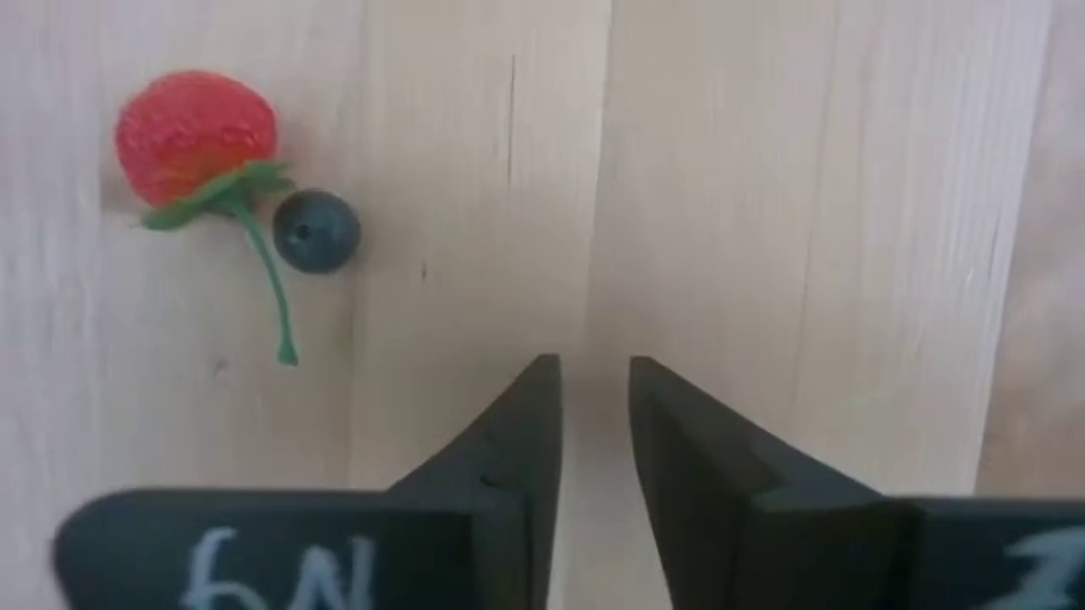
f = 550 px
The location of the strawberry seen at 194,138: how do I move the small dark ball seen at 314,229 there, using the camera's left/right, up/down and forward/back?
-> Left by 1.7 cm; up by 1.5 cm; back by 0.9 cm
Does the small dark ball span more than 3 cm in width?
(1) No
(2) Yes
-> (1)
